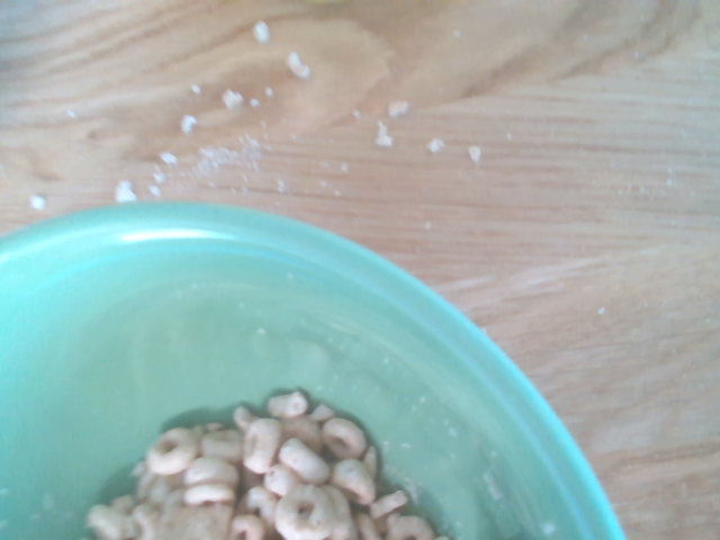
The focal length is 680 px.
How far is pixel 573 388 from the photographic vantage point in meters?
0.181

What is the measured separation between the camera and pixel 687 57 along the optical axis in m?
0.190

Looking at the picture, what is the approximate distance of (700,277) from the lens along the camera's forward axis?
0.597ft

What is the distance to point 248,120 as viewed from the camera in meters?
0.200

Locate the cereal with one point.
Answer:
(271,478)

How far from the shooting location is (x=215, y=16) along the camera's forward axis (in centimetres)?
20.6

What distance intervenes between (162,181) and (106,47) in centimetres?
4.6

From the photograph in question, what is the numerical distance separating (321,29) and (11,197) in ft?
0.342

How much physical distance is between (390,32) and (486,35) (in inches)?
1.08

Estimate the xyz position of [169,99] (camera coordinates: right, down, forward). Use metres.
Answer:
(-0.057, -0.049, 0.203)

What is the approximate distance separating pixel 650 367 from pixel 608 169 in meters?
0.054

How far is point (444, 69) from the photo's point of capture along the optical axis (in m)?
0.196

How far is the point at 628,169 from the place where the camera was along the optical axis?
0.187 meters

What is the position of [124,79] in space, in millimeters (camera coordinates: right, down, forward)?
(-71, -55, 206)

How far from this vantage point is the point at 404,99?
196mm
